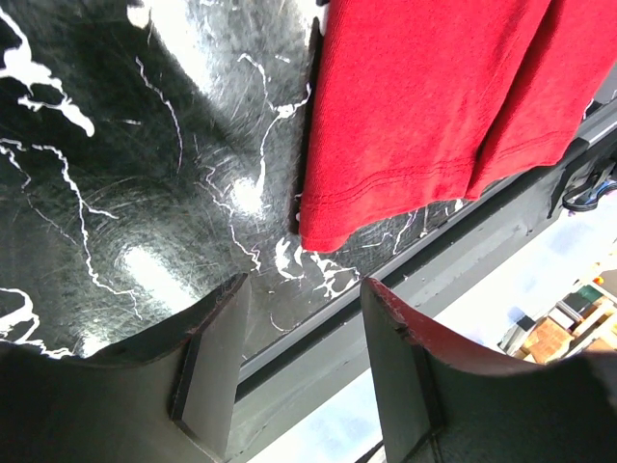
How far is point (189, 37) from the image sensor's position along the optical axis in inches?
4.25

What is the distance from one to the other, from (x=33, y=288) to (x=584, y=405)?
0.154 meters

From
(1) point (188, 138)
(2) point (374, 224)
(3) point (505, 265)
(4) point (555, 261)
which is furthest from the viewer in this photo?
(4) point (555, 261)

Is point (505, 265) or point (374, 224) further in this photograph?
point (505, 265)

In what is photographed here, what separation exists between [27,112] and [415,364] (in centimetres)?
11.4

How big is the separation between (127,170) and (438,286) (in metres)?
0.297

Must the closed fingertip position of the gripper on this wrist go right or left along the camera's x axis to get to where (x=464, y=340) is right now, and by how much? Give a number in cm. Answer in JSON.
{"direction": "right", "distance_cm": 3.7}

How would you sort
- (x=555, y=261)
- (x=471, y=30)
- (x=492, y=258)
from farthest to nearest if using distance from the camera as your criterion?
(x=555, y=261)
(x=492, y=258)
(x=471, y=30)

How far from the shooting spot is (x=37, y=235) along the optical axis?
0.390ft

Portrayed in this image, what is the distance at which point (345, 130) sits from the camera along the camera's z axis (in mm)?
154

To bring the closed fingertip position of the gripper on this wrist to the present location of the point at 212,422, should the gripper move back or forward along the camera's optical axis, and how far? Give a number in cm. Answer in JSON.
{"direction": "back", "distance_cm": 5.3}

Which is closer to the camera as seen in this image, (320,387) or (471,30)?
(471,30)

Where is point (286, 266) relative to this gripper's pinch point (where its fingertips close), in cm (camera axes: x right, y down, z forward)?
(-1.1, -0.2, 5.5)

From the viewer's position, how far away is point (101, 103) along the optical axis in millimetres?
106

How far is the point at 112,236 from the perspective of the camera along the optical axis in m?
0.134

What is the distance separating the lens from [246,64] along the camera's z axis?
0.401 feet

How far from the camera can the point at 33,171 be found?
107 mm

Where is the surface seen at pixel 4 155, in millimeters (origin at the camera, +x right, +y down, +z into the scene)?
(-83, -21, 101)

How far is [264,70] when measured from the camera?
12.7cm

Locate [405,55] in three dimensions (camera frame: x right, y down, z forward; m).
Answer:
(0.038, -0.072, 0.151)

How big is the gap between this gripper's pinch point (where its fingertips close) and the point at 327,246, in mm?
44

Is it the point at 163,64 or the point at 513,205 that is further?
the point at 513,205

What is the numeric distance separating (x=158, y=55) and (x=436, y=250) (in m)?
0.257

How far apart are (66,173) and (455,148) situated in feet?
0.617

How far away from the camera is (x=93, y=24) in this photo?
0.308 ft

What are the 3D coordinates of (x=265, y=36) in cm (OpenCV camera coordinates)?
(-1.4, -6.4, 12.0)

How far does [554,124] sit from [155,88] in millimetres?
267
